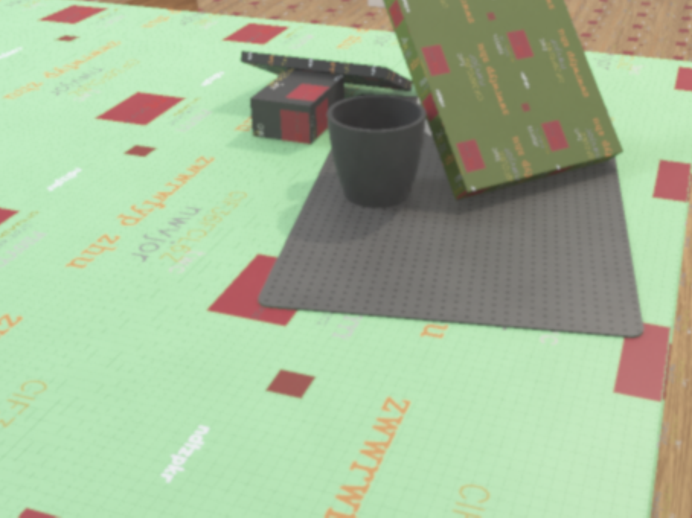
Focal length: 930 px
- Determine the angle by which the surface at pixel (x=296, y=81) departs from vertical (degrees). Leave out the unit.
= 90
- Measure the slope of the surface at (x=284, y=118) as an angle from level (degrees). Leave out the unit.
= 90
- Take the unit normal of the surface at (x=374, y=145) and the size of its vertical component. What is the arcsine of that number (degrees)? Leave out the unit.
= 3
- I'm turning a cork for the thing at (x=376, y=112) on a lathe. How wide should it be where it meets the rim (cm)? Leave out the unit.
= 7.3
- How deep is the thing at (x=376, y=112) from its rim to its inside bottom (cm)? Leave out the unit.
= 6.7
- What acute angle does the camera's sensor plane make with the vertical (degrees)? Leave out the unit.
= 31
